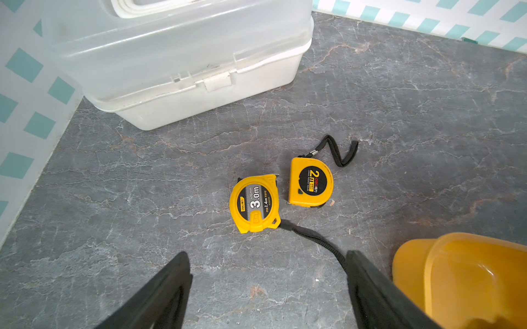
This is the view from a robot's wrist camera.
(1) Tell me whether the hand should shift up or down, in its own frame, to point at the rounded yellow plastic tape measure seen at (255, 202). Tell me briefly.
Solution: You'd move down.
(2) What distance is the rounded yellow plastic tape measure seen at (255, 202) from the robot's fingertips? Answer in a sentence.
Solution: The separation between the fingertips and the rounded yellow plastic tape measure seen at (255, 202) measures 11.7 centimetres.
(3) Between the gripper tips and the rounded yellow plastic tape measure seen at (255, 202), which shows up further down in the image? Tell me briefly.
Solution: In the image, the gripper tips appear further down.
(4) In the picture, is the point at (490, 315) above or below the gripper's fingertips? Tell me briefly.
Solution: The point at (490, 315) appears below the gripper's fingertips in the picture.
